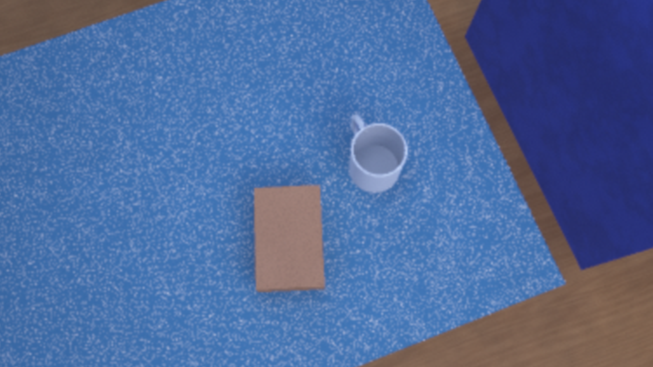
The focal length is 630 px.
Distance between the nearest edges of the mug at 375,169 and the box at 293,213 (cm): 5.6
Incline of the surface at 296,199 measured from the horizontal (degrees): 0
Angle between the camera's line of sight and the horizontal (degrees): 75
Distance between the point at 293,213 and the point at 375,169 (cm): 15.9
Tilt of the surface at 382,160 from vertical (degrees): 89
